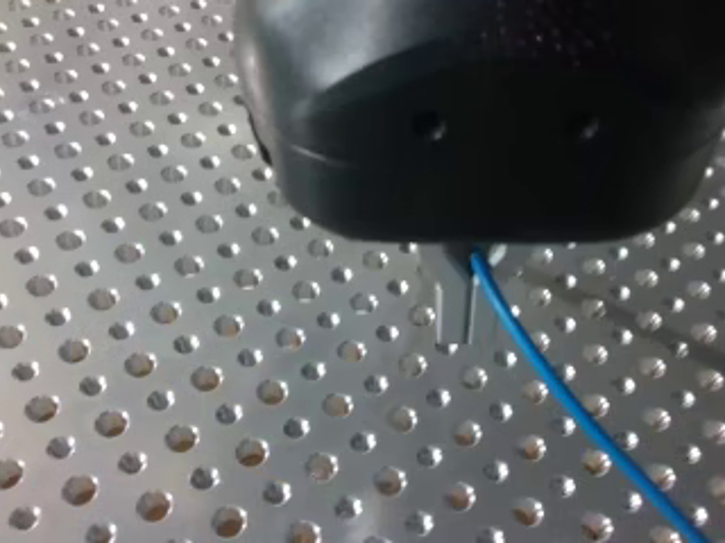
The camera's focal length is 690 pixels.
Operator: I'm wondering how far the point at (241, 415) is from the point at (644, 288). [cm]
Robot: I'd say 15 centimeters.
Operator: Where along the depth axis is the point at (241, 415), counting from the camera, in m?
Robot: Around 0.21 meters.
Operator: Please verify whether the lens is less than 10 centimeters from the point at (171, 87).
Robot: No
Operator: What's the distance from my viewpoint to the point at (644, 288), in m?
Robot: The depth is 0.25 meters.
